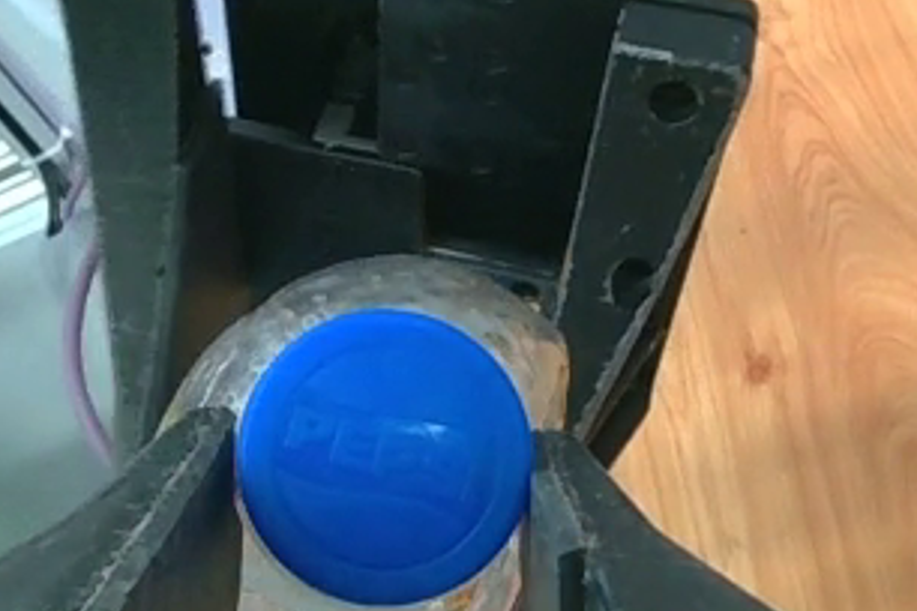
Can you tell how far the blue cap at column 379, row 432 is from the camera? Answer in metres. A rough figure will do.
0.13 metres.

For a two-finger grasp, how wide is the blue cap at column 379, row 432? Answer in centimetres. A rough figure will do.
3 centimetres.

